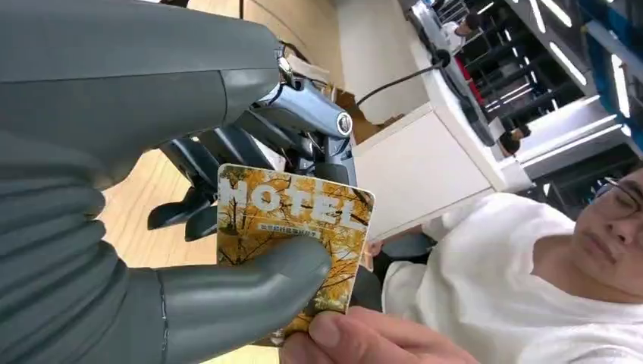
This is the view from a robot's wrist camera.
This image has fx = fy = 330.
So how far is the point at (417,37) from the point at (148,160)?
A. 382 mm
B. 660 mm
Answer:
A
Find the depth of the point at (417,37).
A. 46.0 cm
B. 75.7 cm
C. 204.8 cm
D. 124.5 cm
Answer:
A
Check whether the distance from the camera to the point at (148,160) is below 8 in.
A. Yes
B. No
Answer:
B
